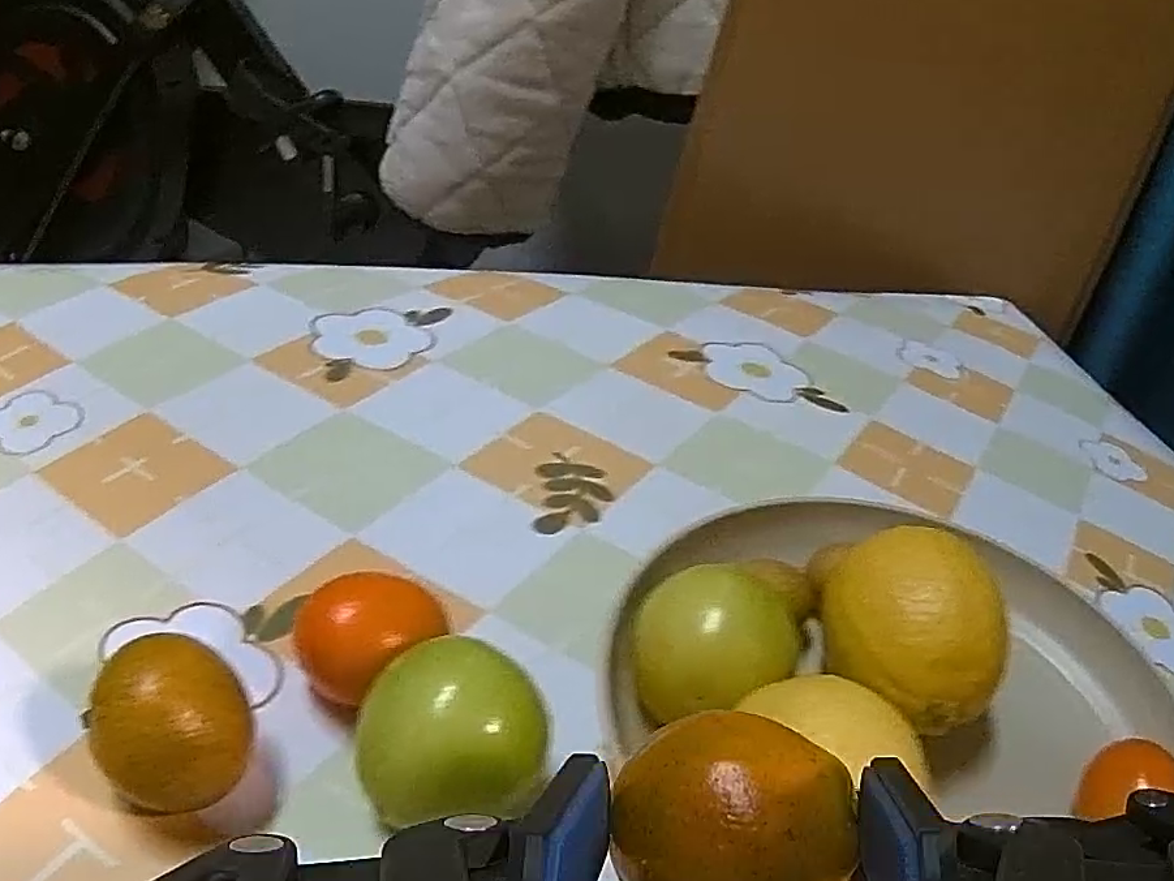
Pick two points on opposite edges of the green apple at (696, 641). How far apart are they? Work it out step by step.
True size ≈ 4.4 cm
Edge pixels: (628, 661), (789, 615)
Size in pixels = √((789 − 628)² + (661 − 615)²) = 167 px
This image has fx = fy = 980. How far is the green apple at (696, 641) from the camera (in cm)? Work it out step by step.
Depth = focal length × true size ÷ size in pixels = 980 × 4.4 ÷ 167 = 25.8 cm
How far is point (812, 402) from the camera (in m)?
0.453
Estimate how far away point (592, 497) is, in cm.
35.4
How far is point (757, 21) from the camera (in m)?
0.578
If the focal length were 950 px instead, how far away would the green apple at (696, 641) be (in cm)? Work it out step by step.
Depth = focal length × true size ÷ size in pixels = 950 × 4.4 ÷ 167 = 25.0 cm
